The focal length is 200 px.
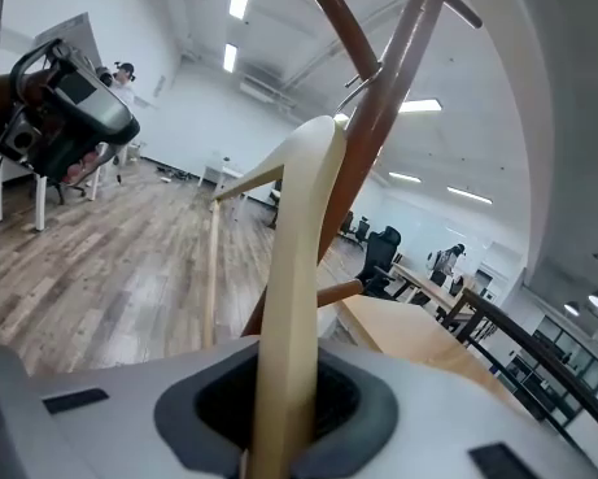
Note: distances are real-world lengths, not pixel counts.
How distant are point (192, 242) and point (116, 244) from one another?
0.831 m

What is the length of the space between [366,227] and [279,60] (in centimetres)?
484.8

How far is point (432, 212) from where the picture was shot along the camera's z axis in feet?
16.418

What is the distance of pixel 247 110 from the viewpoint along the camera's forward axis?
14.531ft

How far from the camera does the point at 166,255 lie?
1.568 m

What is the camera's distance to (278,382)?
7.3cm

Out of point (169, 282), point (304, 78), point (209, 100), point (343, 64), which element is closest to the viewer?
point (169, 282)

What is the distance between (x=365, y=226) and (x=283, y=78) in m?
4.548

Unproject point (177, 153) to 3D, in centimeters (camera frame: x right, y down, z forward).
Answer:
(-304.9, -217.3, 416.0)

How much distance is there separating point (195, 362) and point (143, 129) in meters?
5.432

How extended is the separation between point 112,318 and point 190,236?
1.418 m

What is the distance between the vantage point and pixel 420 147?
13.007ft

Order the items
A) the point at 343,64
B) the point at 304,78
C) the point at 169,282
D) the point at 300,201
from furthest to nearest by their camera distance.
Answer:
1. the point at 304,78
2. the point at 343,64
3. the point at 169,282
4. the point at 300,201

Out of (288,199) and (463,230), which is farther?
(463,230)

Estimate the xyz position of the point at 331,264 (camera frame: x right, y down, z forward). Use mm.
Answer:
(629, 477, 3760)

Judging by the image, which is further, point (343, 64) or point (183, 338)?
point (343, 64)

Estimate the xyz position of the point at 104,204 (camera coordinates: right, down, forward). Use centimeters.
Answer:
(-226.4, -40.8, 165.4)

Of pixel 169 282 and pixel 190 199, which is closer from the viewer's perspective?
pixel 169 282

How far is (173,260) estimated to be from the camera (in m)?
1.563

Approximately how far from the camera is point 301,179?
0.110 metres

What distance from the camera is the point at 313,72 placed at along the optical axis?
3.140 metres

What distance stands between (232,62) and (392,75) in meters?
4.616

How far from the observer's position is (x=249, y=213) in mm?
4389
